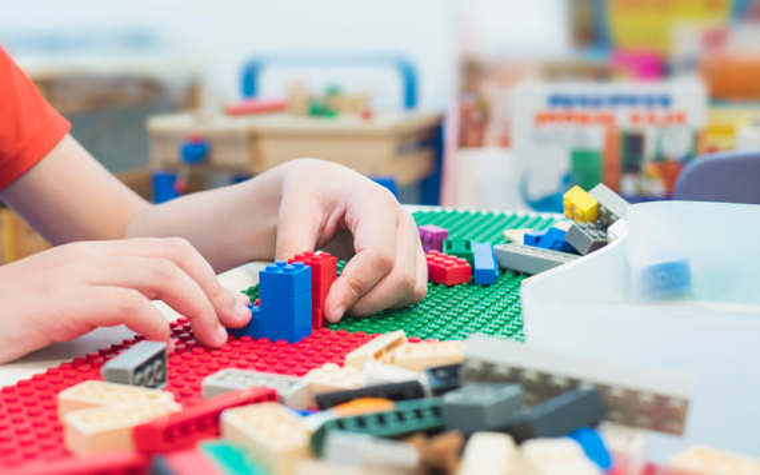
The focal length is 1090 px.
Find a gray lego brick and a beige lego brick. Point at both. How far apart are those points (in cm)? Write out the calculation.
Gray lego brick: at (574, 370), depth ≈ 30.8 cm
Beige lego brick: at (111, 426), depth ≈ 30.8 cm
Gap in the image plane ≈ 13.1 cm
Depth gap = 30.8 - 30.8 = 0.0 cm
Total distance = √(gap in the image plane² + depth gap²) = √(13.1² + 0.0²) = 13.1 cm
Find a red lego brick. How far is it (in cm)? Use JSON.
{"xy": [195, 420], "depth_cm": 31.7}
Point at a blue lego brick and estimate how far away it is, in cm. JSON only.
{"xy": [284, 328], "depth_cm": 42.3}
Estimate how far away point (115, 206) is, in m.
0.624
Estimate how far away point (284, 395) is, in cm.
33.9
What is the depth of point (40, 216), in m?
0.618
